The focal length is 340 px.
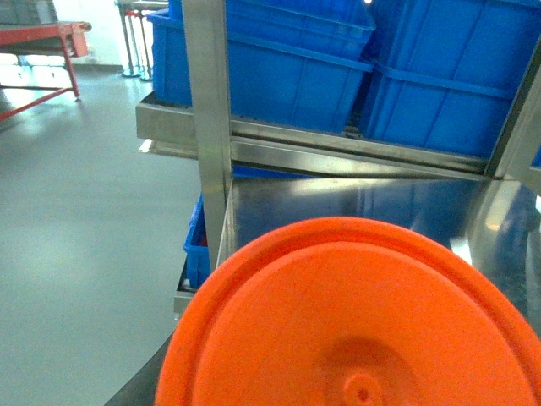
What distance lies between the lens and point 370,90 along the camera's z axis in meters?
0.780

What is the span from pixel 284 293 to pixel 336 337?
0.058 feet

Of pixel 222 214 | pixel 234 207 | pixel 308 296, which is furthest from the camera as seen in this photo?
pixel 222 214

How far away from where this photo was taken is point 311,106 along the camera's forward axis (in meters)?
0.777

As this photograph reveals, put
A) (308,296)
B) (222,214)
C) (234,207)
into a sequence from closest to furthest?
(308,296), (234,207), (222,214)

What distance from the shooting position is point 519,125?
0.667 m

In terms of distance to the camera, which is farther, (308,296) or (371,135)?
(371,135)

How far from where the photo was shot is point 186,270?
108.1 cm

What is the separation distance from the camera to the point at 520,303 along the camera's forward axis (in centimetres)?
43.7

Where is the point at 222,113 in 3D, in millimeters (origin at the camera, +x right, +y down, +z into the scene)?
(-99, -178, 629)

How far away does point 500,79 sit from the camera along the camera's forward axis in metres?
0.696

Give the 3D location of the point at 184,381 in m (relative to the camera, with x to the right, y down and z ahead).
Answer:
(-0.020, 0.037, 0.074)

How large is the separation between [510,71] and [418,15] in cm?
23.1

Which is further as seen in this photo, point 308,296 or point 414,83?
point 414,83

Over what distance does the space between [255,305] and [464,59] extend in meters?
0.777

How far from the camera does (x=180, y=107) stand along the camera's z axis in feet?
2.405

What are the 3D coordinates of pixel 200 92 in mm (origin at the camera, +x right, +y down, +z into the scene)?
(-134, -209, 604)

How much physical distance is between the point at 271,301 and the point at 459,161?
2.643 feet

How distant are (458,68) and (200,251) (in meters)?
0.750

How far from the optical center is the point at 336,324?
88 mm

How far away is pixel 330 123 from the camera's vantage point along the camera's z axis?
0.800 m

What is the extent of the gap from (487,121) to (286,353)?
83.7 centimetres

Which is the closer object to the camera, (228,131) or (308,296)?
(308,296)
